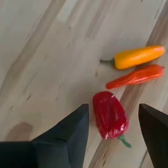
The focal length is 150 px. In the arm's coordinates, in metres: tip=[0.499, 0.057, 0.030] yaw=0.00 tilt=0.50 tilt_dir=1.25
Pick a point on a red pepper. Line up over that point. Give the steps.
Red pepper: pixel (109, 115)
Spot straight below the gripper: (111, 109)
Offset right in the image ≈ -0.002 m
Offset up in the image ≈ -0.005 m
Image right, in the arm's axes = (cos(yaw), sin(yaw)) = (cos(0.00), sin(0.00)) = (1.000, 0.000)
Image up, in the arm's axes = (-sin(yaw), cos(yaw)) = (0.000, 1.000)
Move = offset right × image right + offset up × image up = -0.002 × (1.000, 0.000) + (-0.005) × (0.000, 1.000) = (-0.002, -0.005) m
Goal = tip + move = (0.499, 0.057) + (-0.002, -0.005) = (0.497, 0.052) m
Distance to move = √((-0.002)² + (-0.005)²) = 0.005 m
Lined up to begin with (within 0.02 m)? 0.005 < 0.02, so yes
